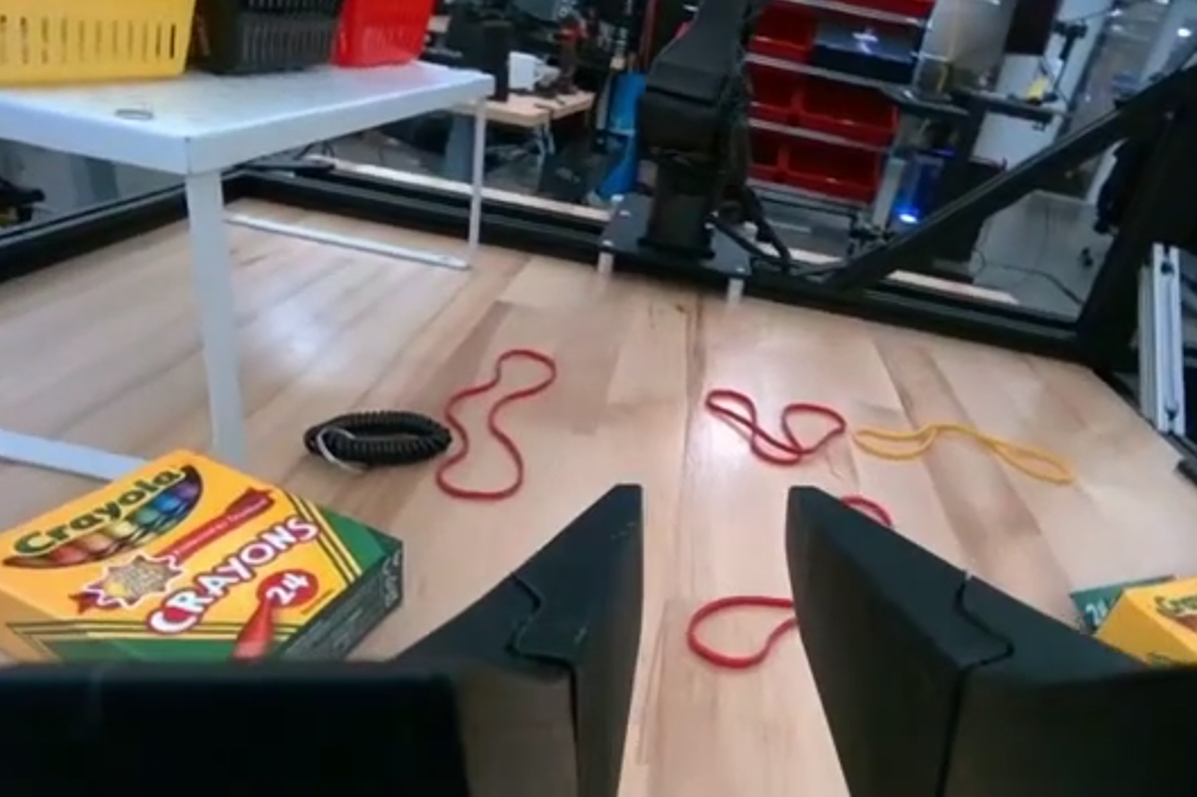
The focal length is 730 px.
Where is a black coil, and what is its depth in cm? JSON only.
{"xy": [371, 436], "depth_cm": 31.9}
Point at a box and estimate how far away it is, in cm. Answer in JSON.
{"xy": [190, 567], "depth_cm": 21.2}
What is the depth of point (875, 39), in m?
3.685
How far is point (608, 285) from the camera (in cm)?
57.2
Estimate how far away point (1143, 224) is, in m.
0.559
